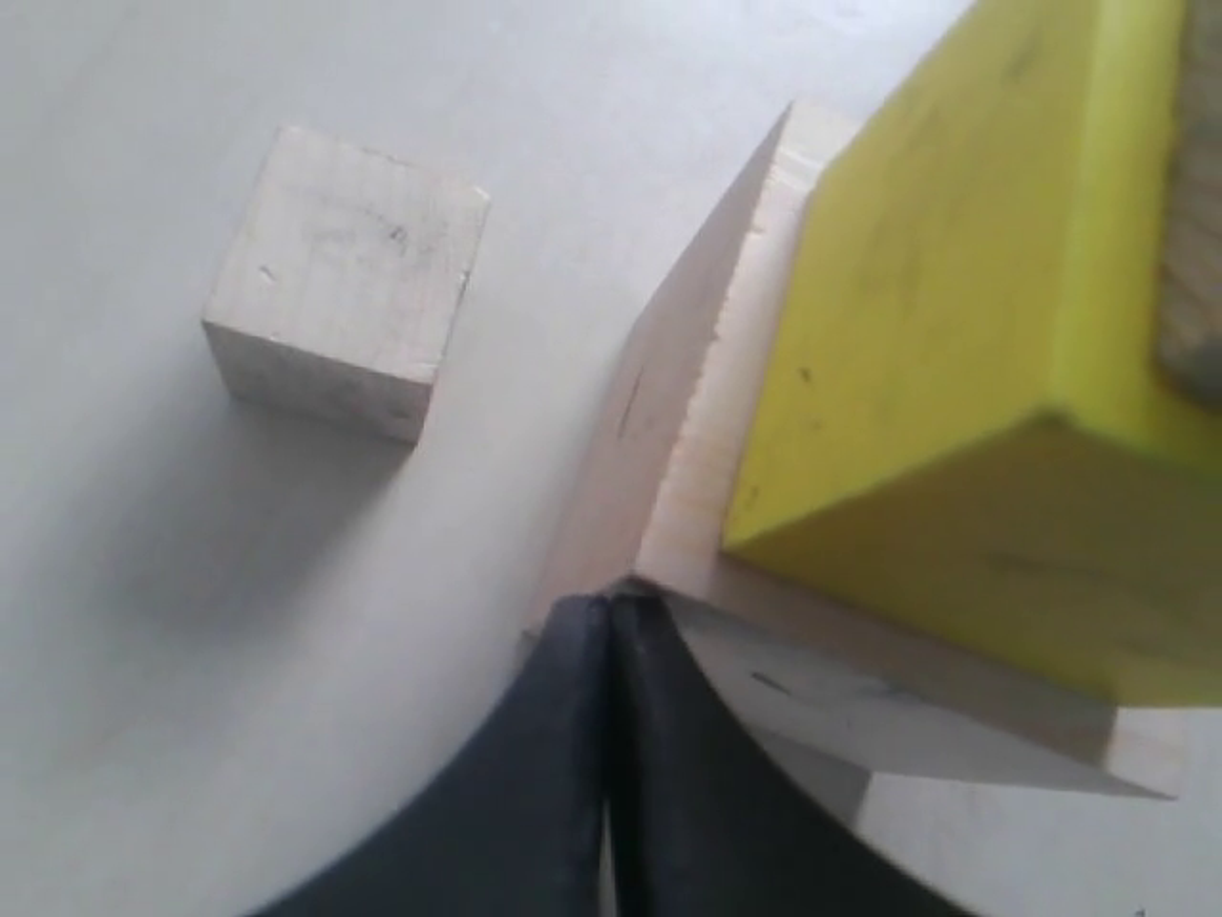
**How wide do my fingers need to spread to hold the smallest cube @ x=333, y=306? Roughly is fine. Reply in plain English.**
Side to side, the width of the smallest cube @ x=333, y=306 is about 4 cm.

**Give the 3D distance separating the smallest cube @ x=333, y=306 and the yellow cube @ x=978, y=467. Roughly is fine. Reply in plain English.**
The straight-line distance between the smallest cube @ x=333, y=306 and the yellow cube @ x=978, y=467 is 11 cm.

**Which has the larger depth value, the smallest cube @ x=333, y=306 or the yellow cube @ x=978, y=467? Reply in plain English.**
In this photo, of the smallest cube @ x=333, y=306 and the yellow cube @ x=978, y=467, the more distant one is the smallest cube.

